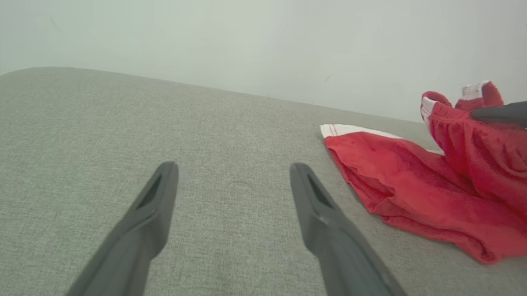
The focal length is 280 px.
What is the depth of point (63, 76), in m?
0.41
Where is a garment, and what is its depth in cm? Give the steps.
Position in the image: (460, 197)
Opposite edges: (425, 93), (485, 264)
Size in pixels = sqrt((485 - 425)^2 + (264 - 93)^2) = 181 px
True size ≈ 16.9 cm
Distance = focal length * true size / size in pixels = 280 * 16.9 / 181 = 26.1 cm
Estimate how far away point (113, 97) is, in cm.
36.1
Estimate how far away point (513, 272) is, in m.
0.23
